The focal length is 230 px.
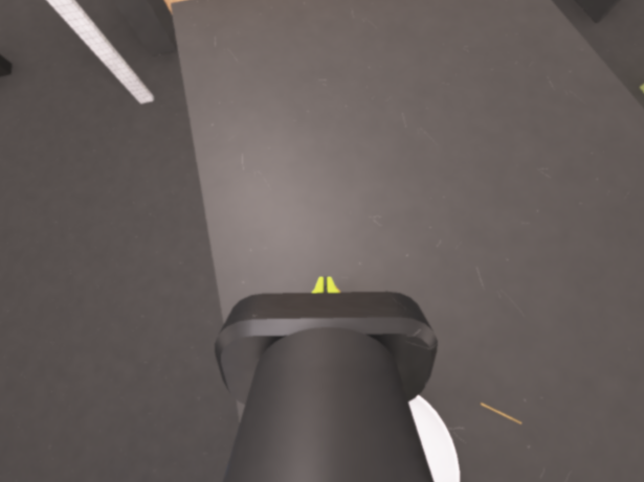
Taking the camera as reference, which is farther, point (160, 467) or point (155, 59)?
point (155, 59)

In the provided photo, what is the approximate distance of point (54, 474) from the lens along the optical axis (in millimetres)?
1128

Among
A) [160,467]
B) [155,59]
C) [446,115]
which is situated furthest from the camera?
[155,59]

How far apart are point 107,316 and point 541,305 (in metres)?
1.868

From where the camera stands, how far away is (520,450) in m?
0.354

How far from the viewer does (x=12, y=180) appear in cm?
160.0

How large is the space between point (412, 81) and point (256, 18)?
18.13 inches

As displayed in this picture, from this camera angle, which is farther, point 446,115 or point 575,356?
point 446,115

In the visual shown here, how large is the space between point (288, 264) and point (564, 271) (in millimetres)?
519

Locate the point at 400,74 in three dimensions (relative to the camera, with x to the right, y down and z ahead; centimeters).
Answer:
(19.4, -41.0, 57.5)

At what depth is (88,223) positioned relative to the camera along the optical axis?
1.496 m

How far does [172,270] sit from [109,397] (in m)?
0.690

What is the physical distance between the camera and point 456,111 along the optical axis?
1.770 ft

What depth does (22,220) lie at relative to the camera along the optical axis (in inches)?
59.63

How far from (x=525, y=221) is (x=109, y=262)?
193.6 centimetres

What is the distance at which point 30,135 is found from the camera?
1.703 m

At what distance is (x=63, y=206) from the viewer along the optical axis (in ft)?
5.035

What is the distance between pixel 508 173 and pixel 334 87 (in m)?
0.438

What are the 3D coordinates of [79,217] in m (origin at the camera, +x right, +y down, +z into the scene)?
(-1.535, -0.146, 1.508)

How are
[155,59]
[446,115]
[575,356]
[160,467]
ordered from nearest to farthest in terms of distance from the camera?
[575,356] < [446,115] < [160,467] < [155,59]

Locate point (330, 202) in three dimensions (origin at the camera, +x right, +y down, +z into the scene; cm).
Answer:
(1.8, -8.0, 48.2)

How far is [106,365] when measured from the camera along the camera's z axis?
4.127ft

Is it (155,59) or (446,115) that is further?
(155,59)
